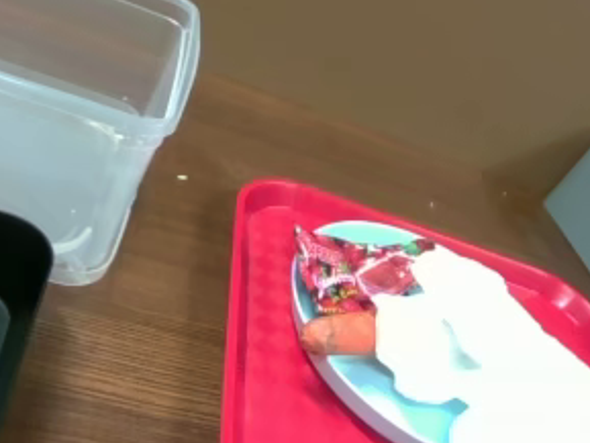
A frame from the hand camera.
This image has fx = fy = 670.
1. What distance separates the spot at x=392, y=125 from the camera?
25.7 in
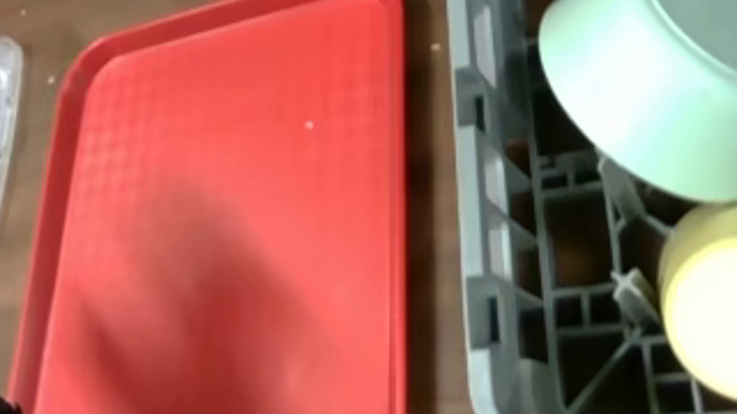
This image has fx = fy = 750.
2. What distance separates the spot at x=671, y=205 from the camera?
14.3 in
